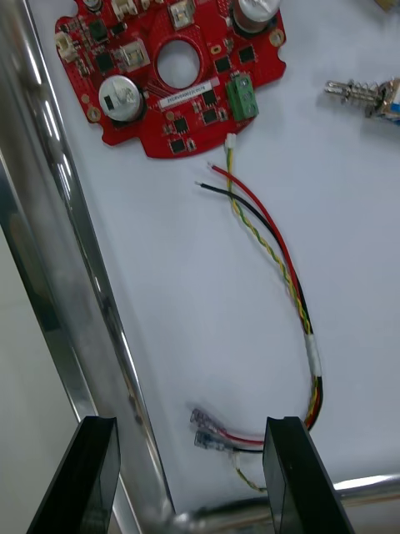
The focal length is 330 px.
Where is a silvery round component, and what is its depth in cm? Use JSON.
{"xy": [121, 98], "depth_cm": 12.6}
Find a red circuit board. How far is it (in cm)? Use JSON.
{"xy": [212, 32], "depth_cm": 13.3}
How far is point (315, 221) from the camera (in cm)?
15.7
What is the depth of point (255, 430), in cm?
18.6
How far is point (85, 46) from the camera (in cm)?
13.2
